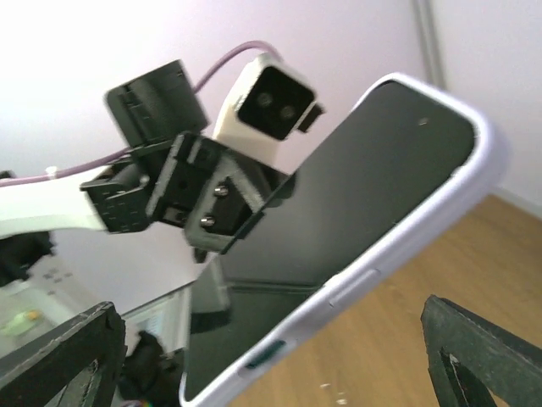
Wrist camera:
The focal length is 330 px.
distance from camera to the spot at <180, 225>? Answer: 0.228 m.
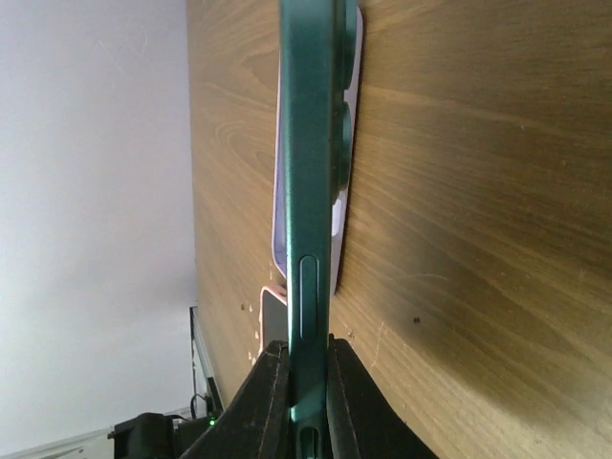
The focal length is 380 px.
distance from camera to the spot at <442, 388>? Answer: 0.137 m.
